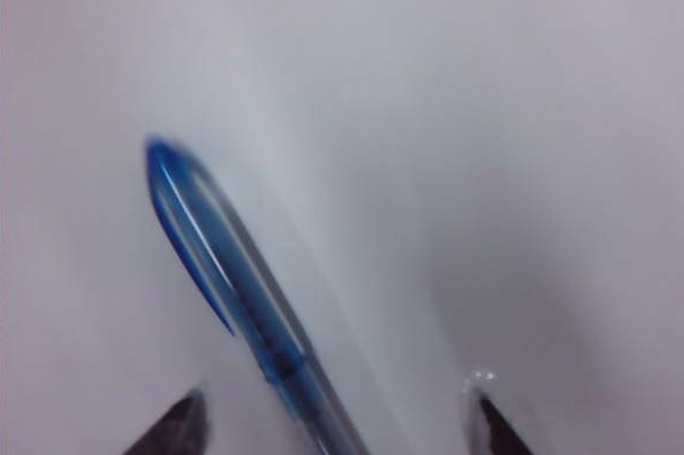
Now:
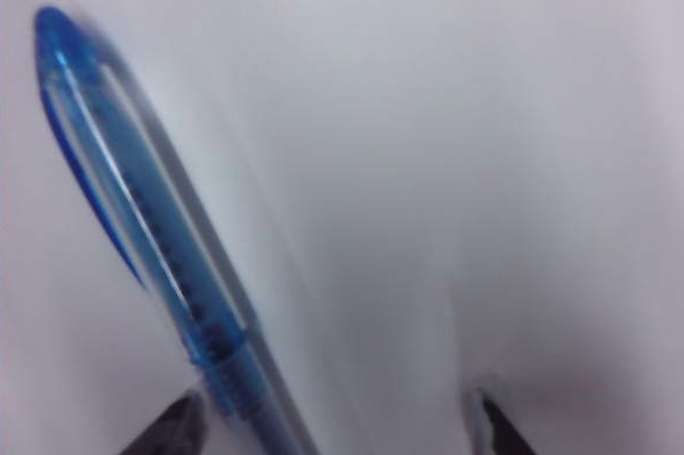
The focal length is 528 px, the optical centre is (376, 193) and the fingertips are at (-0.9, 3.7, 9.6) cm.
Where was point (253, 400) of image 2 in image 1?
[313, 408]
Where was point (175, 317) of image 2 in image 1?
[253, 347]
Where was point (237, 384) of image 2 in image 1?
[300, 395]
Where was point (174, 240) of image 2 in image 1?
[248, 289]
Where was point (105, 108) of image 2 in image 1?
[197, 204]
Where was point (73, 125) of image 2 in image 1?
[175, 215]
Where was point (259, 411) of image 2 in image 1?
[318, 416]
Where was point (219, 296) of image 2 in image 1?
[284, 330]
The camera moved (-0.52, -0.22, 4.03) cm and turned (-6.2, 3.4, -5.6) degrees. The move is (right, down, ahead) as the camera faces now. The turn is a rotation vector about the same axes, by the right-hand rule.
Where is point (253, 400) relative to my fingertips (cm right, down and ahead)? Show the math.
In image 1: (313, 408)
Lens distortion: small
With the camera's turn undone = (313, 408) rotated by (6.2, -3.4, 5.6) degrees = (266, 337)
Disparity in y = 337 - 400 = -63 px
Pixels from centre = 337 - 193 = 144 px
Depth = (focal length * move down - pixels from centre * move ahead) / disparity = (528 * (-0.22) - 144 * 4.03) / (-63) = (-116.16 - 580.32) / (-63) = -696.48 / (-63) = 11.1 cm
Right of the camera = (x - centre x) * depth / focal length = (253 - 376) * 11.1 / 528 = -2.6 cm
Down from the camera = (y - centre y) * depth / focal length = (400 - 193) * 11.1 / 528 = 4.4 cm
Offset = (right, down, depth) - fingertips = (-2.6, 4.4, 11.1) - (-0.9, 3.7, 9.6) = (-1.7, 0.7, 1.5) cm
Between the fingers? maybe
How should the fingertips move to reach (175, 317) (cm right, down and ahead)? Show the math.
In image 1: (253, 347)
Lens distortion: small
With the camera's turn undone = (253, 347) rotated by (6.2, -3.4, 5.6) degrees = (211, 275)
Disparity in y = 275 - 317 = -42 px
Pixels from centre = 275 - 193 = 82 px
Depth = (focal length * move down - pixels from centre * move ahead) / disparity = (528 * (-0.22) - 82 * 4.03) / (-42) = (-116.16 - 330.46) / (-42) = -446.62 / (-42) = 10.6 cm
Right of the camera = (x - centre x) * depth / focal length = (175 - 376) * 10.6 / 528 = -4.0 cm
Down from the camera = (y - centre y) * depth / focal length = (317 - 193) * 10.6 / 528 = 2.5 cm
Offset = (right, down, depth) - fingertips = (-4.0, 2.5, 10.6) - (-0.9, 3.7, 9.6) = (-3.1, -1.2, 1.0) cm
Between the fingers? maybe
